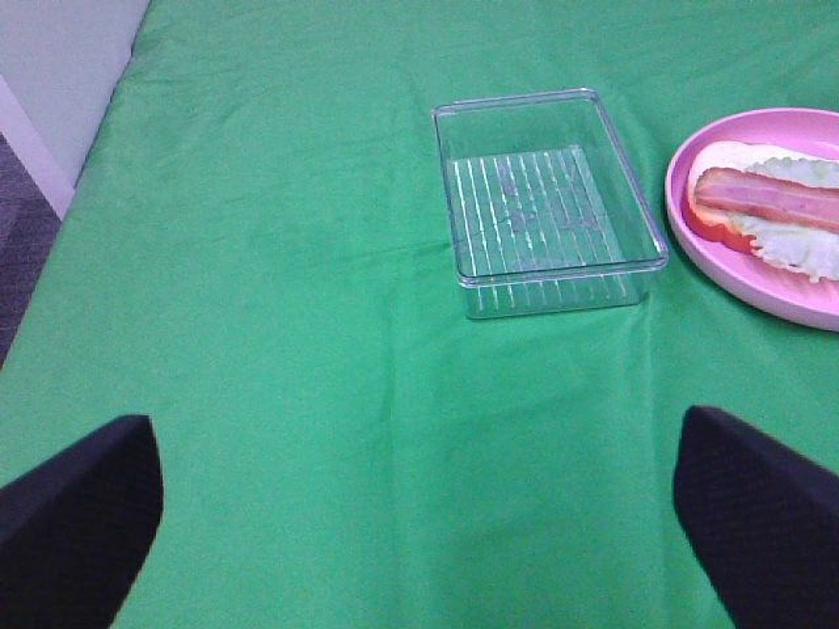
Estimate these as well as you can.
Input: I need to center on the plate at (715, 262). Shift left or right?
Output: Right
Input: Along the approach direction, how far must the gripper still advance to reach the plate at (715, 262), in centimeters?
Output: 30 cm
